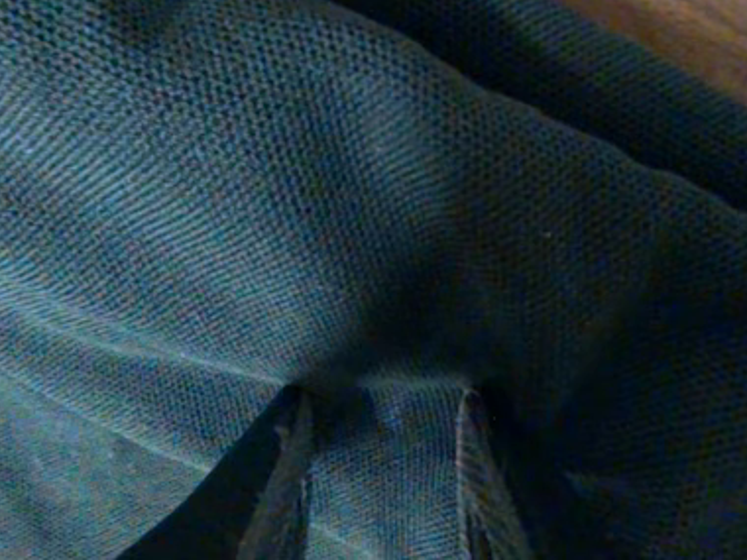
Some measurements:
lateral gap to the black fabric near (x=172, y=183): Left: 0.03 meters.
